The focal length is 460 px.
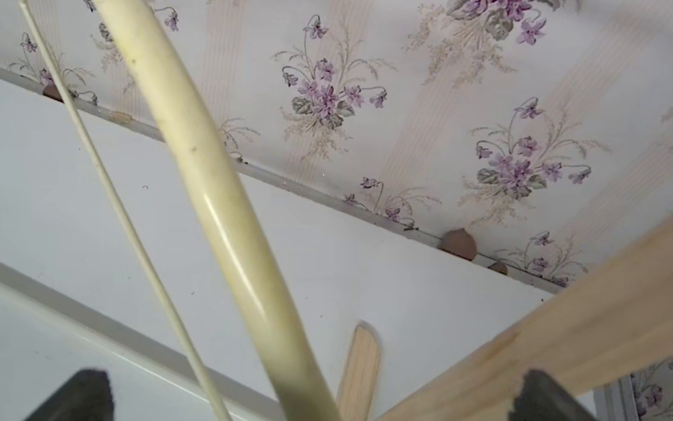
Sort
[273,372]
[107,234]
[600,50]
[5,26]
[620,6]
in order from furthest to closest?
[5,26] → [107,234] → [600,50] → [620,6] → [273,372]

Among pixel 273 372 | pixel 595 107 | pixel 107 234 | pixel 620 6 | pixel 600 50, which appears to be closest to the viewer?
pixel 273 372

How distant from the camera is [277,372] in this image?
0.085m

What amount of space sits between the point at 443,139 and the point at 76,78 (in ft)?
1.479

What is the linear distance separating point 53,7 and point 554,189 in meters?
0.586

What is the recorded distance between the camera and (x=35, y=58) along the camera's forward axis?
0.528 metres

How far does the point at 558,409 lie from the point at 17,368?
0.437 m

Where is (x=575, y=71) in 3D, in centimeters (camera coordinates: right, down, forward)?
(20.9, -11.6, 40.8)

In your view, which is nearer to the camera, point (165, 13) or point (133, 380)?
point (133, 380)

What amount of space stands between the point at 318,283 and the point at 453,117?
214mm

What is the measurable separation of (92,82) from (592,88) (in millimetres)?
548

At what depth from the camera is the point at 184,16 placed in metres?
0.447

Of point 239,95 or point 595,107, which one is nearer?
point 595,107

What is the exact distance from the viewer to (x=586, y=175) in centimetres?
48.9

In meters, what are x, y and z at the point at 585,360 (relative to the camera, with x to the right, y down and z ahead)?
(0.074, 0.041, 0.153)

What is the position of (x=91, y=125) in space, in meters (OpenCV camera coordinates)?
(-0.295, -0.096, 0.522)

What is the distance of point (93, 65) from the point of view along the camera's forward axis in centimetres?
51.9

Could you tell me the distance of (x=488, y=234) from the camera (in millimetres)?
583

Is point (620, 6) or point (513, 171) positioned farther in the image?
point (513, 171)

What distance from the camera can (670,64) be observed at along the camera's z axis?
1.261ft

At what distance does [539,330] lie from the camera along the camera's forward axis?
0.592 feet

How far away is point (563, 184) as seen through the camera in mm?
506

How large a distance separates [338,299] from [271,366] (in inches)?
16.57
